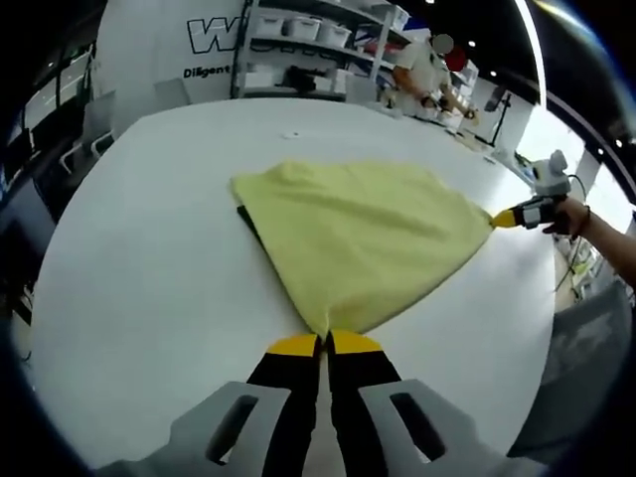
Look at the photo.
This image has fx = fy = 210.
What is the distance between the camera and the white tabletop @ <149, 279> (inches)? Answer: 5.0in.
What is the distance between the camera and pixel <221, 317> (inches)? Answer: 5.0in.
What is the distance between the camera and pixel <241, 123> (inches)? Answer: 17.0in.
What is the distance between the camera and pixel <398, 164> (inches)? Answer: 14.5in.
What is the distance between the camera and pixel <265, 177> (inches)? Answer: 9.7in.
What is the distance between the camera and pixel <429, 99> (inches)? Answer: 43.6in.
